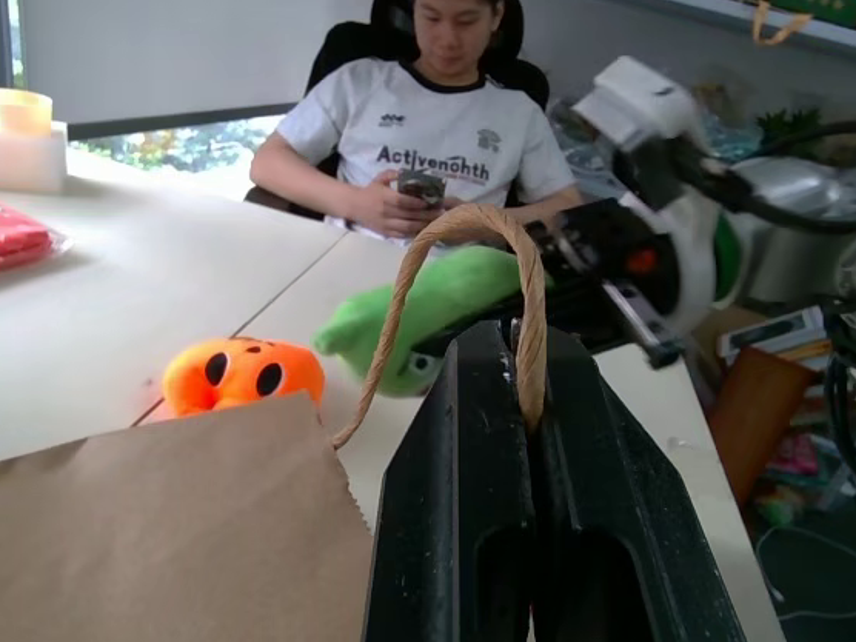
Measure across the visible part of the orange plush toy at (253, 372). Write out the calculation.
True span: about 9.4 cm
Endpoints: (163, 380), (321, 367)
Apparent span = sqrt((321 - 163)^2 + (380 - 367)^2) = 159 px
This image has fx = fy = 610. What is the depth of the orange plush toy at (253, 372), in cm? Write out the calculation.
Depth = focal length * true span / apparent span = 610 * 9.4 / 159 = 36.1 cm
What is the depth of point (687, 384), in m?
0.56
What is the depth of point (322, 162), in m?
1.10
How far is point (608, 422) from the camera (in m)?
0.07
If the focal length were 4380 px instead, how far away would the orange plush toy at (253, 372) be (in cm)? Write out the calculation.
Depth = focal length * true span / apparent span = 4380 * 9.4 / 159 = 258.9 cm
